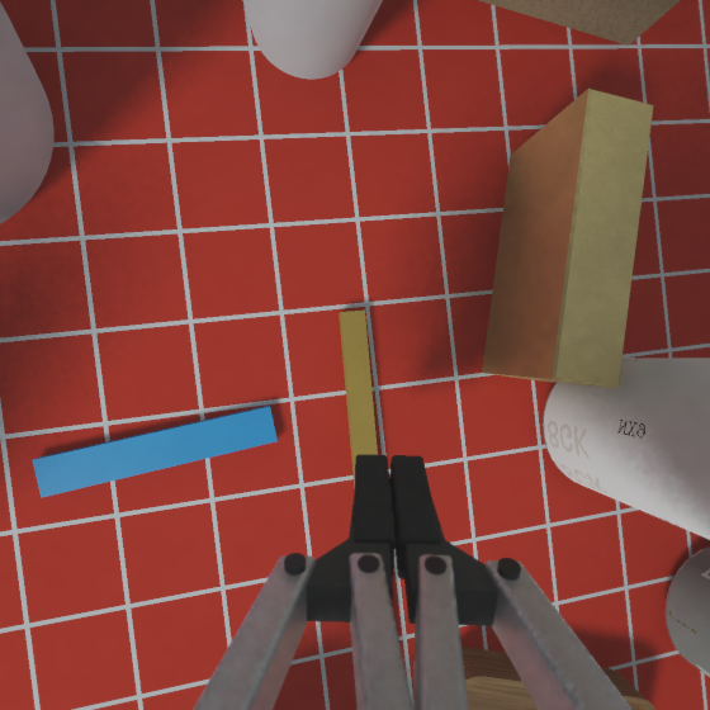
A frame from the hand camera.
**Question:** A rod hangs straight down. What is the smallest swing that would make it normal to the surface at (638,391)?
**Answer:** 90 degrees

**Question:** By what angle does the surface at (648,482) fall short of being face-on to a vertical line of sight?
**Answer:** 90 degrees

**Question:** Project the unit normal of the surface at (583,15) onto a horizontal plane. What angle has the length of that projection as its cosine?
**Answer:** 0 degrees

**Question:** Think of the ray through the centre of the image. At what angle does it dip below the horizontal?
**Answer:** 80 degrees

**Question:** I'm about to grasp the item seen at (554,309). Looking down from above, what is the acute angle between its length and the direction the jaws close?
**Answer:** 83 degrees

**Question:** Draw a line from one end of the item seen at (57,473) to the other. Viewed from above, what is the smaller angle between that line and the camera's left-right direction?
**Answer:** 12 degrees

